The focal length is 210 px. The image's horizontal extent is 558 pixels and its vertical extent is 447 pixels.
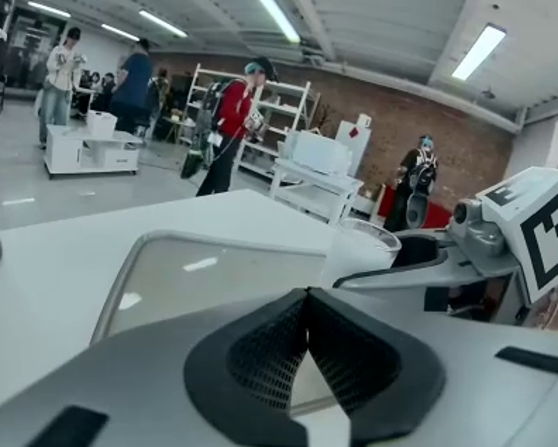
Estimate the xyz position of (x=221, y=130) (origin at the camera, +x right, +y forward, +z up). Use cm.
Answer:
(-46.0, 154.2, 70.6)

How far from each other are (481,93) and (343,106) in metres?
2.506

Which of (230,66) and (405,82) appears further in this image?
(230,66)

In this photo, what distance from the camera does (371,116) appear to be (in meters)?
3.298

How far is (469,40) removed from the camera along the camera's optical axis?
1291mm

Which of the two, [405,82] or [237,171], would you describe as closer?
[405,82]

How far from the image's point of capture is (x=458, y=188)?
9.615 feet

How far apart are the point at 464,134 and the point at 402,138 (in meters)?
1.147

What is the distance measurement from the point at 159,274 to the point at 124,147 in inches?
102.68

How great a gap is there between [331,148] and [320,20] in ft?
8.571

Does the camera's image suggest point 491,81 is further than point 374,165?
No

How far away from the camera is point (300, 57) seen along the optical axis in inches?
128.52

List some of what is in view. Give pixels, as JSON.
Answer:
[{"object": "cup", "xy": [371, 243]}]

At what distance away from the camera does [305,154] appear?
1486mm

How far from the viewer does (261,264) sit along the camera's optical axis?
1.120 feet

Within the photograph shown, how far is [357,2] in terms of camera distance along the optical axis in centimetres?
160.0

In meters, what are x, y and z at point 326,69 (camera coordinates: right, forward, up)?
(0.828, 3.244, 2.847)

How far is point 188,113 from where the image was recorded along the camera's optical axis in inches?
174.07
